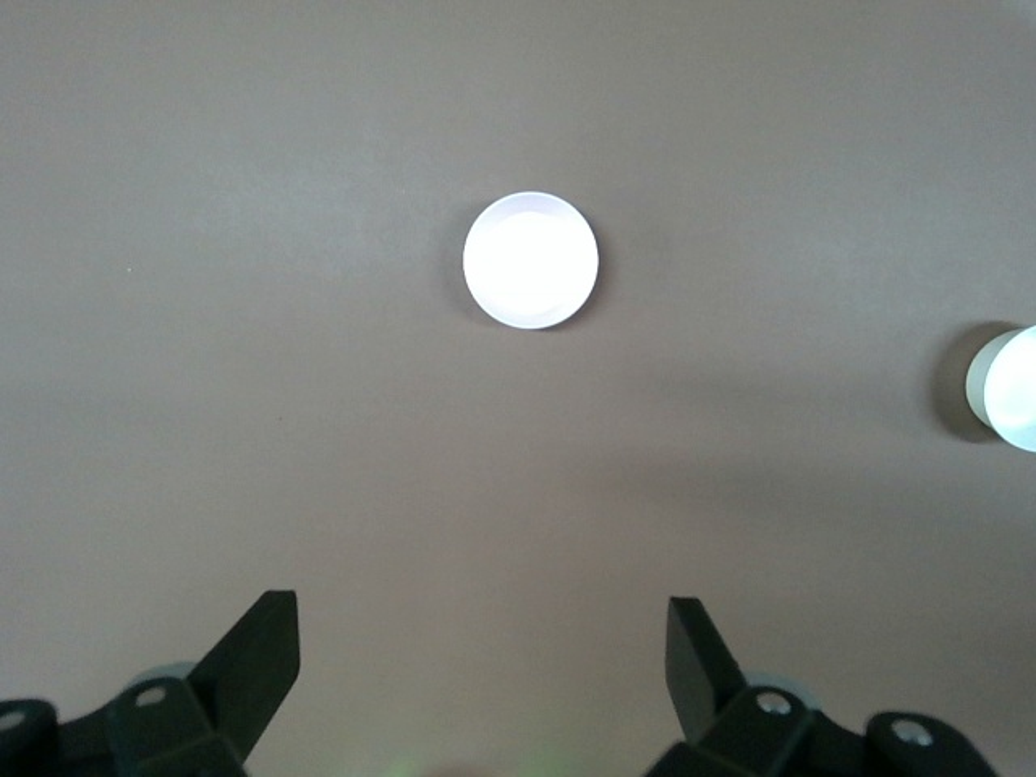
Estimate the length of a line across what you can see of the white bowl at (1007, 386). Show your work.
True size ≈ 9.3 cm
Opposite edges: (999, 335), (999, 437)
Size in pixels = 437 - 335 = 102 px
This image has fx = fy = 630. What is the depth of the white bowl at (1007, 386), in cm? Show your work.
Distance from the camera = focal length × true size / size in pixels = 630 × 9.3 / 102 = 57.4 cm
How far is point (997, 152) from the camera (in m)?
0.56
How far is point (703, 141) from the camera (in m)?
0.57
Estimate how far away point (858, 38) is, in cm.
55.3
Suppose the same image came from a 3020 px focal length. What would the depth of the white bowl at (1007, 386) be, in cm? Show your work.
Distance from the camera = focal length × true size / size in pixels = 3020 × 9.3 / 102 = 275.4 cm
